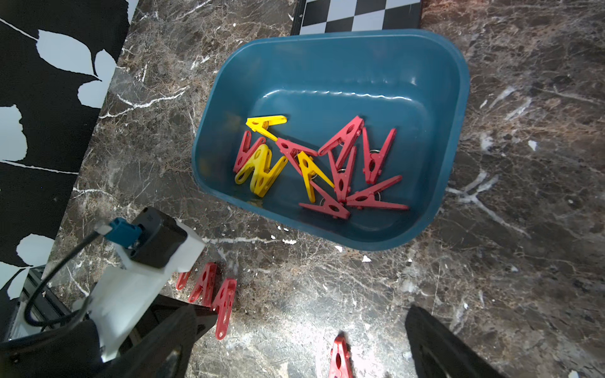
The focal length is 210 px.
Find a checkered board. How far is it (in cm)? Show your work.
Pixel: (322, 16)
Edges: (295, 17), (420, 17)
Apparent size = 420 - 295 = 125 px
True size ~ 14.3 cm
Distance = focal length * true size / apparent size = 210 * 14.3 / 125 = 24.0 cm
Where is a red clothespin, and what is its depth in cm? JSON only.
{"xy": [372, 159], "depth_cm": 21.3}
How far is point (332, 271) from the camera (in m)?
0.22
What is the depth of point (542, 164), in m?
0.17
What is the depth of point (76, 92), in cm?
50.0
